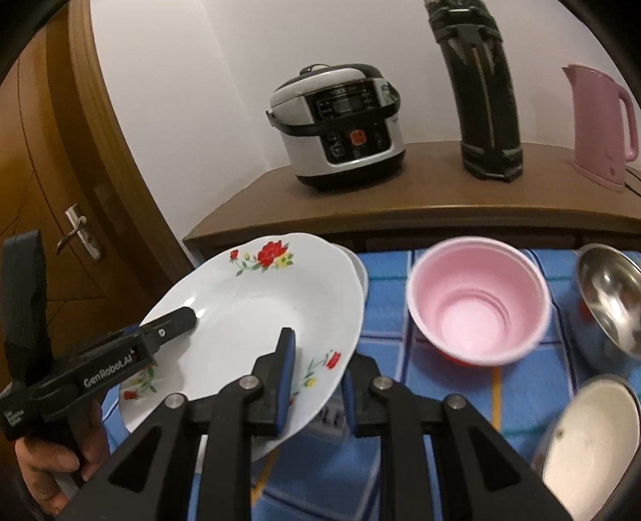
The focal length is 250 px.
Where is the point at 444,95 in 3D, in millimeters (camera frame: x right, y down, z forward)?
(330, -448, 428)

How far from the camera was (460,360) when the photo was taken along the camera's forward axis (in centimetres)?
12.3

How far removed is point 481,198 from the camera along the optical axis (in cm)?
24.7

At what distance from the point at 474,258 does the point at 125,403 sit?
11.80 inches

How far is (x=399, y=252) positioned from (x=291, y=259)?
169 mm

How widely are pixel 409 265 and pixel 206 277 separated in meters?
0.214

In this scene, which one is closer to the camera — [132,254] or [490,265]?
[490,265]

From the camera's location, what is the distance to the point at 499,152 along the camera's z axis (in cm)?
23.9

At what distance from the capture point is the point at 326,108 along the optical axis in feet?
0.954

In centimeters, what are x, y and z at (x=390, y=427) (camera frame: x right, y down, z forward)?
(2.2, 4.3, 5.7)

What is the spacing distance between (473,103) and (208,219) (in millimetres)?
560

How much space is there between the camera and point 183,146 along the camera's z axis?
1.496 ft

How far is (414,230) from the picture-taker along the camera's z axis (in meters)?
0.297

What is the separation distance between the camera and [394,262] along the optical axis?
0.911ft

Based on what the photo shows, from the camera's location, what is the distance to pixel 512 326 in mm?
150

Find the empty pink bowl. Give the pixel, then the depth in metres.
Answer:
[477,301], 0.191 metres

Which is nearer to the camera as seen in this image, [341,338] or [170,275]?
[341,338]

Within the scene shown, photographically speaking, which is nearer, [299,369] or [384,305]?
[299,369]
